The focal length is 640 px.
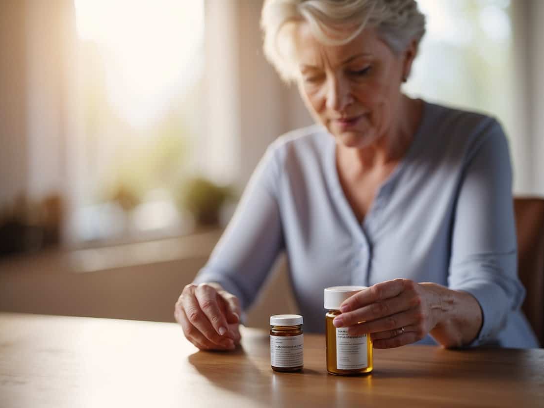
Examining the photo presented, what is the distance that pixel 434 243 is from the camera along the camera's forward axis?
54.1 inches

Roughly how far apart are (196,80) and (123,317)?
1528 mm

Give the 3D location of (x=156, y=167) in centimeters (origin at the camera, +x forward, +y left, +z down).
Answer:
(323, 58, -18)

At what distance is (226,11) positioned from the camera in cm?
348

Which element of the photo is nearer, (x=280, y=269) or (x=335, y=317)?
(x=335, y=317)

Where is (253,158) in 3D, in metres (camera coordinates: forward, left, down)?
(3.65, 0.11, -0.26)

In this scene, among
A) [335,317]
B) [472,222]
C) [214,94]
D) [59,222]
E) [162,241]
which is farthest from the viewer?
[214,94]

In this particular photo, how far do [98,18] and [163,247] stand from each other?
1070 millimetres

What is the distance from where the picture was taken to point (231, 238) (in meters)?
1.55

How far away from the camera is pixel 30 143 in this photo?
2433mm

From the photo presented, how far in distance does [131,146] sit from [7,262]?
1.05 metres

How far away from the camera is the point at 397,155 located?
1.51 m

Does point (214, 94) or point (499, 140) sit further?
point (214, 94)

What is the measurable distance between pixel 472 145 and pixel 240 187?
7.38 feet

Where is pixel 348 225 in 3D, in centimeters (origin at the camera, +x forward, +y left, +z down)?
(147, -18, 5)

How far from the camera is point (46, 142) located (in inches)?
99.2

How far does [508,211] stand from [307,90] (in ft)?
1.62

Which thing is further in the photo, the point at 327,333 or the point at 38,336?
the point at 38,336

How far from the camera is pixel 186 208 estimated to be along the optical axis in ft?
10.5

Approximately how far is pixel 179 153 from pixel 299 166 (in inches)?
73.3

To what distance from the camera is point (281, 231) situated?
1607 mm

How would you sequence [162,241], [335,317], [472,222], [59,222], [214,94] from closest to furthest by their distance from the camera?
[335,317], [472,222], [59,222], [162,241], [214,94]

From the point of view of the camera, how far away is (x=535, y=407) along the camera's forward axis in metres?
0.79
